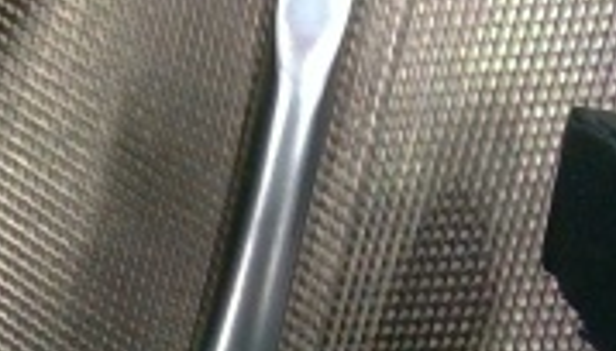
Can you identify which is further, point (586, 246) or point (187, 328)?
point (187, 328)

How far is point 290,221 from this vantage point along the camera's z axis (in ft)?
0.403

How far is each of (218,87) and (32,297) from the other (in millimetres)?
48

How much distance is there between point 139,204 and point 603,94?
75 millimetres

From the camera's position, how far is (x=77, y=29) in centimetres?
11.7

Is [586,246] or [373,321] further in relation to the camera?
[373,321]

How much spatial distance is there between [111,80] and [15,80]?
1.7 centimetres

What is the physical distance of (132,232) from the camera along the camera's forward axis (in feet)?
0.405

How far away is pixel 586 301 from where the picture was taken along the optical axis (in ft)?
0.313

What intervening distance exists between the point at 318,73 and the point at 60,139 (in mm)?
44

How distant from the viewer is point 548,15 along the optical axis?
119mm

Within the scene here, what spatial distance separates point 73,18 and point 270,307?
0.057m

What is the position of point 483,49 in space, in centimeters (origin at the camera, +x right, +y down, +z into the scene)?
(2.7, -2.0, 12.0)

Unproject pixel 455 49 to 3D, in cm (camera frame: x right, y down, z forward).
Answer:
(2.2, -2.0, 12.0)

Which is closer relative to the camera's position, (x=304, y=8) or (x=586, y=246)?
(x=586, y=246)

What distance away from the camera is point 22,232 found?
0.123m

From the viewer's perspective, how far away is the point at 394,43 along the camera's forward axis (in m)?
0.119

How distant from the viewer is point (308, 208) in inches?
4.85

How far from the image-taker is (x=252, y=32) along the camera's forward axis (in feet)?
0.389

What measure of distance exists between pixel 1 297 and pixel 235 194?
4.5cm

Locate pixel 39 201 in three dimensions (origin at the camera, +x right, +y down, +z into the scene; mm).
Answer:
(-45, 4, 122)
